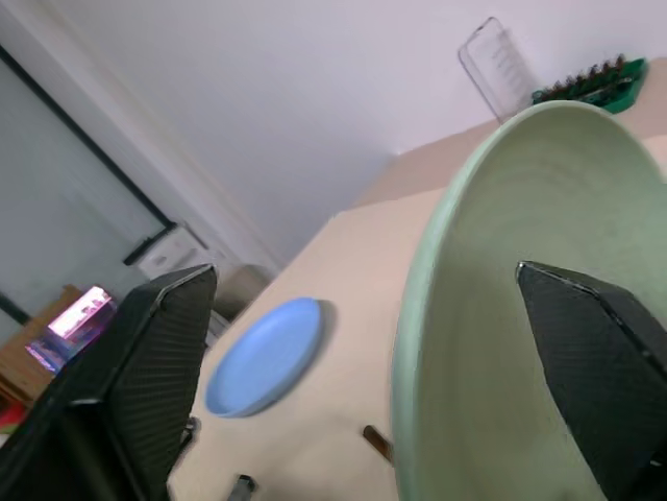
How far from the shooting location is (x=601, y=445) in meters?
0.071

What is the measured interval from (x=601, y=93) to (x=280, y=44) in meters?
0.649

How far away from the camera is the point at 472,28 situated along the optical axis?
0.652 meters

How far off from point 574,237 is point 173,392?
0.159 m

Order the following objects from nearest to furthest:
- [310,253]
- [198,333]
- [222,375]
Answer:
[198,333], [222,375], [310,253]

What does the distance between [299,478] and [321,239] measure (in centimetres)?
54.2

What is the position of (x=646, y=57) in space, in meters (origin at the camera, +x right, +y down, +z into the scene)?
(0.425, -0.258, 0.544)

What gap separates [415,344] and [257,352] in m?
0.558

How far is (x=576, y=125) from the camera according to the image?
155mm

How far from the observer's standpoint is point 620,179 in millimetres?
170

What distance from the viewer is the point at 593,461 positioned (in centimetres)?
7.3

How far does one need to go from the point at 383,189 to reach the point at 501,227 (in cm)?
72.7

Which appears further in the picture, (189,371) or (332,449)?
(332,449)

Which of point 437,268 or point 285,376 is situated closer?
point 437,268

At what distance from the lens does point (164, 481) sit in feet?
0.232

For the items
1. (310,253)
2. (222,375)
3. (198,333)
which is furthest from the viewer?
(310,253)

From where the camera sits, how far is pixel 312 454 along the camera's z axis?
0.371 meters

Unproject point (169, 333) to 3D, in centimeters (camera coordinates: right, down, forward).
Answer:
(-2.8, 1.5, 7.3)

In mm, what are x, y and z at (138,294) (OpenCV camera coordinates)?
(-34, 8, 74)

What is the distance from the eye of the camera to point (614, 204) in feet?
0.561

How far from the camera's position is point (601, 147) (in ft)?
0.538

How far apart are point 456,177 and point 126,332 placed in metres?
0.087
